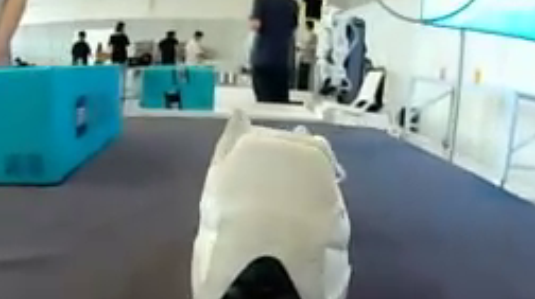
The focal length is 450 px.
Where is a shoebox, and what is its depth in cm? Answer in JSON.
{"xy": [166, 85], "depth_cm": 162.6}
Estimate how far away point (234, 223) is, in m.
0.169
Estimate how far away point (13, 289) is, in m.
0.268
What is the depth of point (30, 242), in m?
0.340
